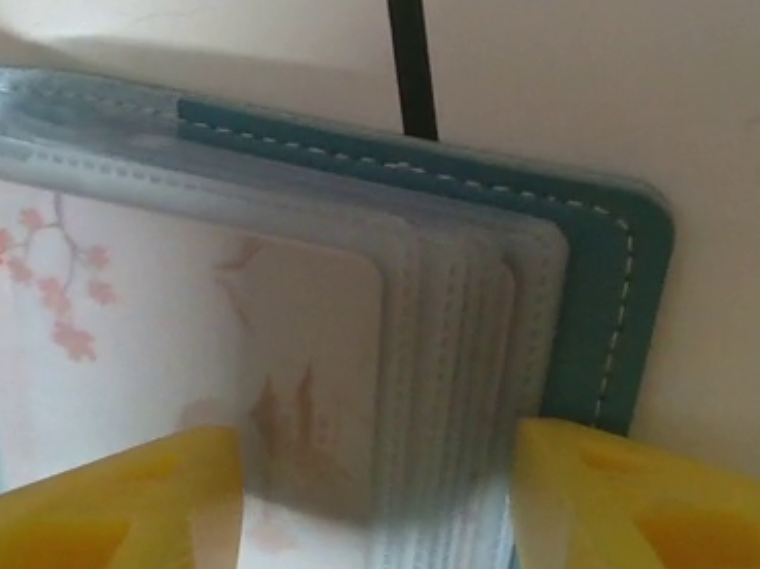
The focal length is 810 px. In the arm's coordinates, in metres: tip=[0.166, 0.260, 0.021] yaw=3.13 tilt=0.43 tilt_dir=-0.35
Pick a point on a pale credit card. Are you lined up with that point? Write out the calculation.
Pale credit card: pixel (177, 323)
Where the gripper would land: (376, 466)
Gap right in the picture ~ -0.022 m
Gap up in the picture ~ 0.017 m
Picture right, in the arm's axes = (cos(yaw), sin(yaw)) = (cos(3.13), sin(3.13)) = (-1.000, 0.012)
Picture up, in the arm's axes = (-sin(yaw), cos(yaw)) = (-0.012, -1.000)
Move = gap right * picture right + gap up * picture up = -0.022 * (-1.000, 0.012) + 0.017 * (-0.012, -1.000) = (0.022, -0.017) m
Goal = tip + move = (0.166, 0.260) + (0.022, -0.017) = (0.188, 0.243) m
Length of the move = sqrt(0.022**2 + (-0.017)**2) = 0.028 m
Lined up (within 0.02 m)? 0.028 >= 0.02, so no
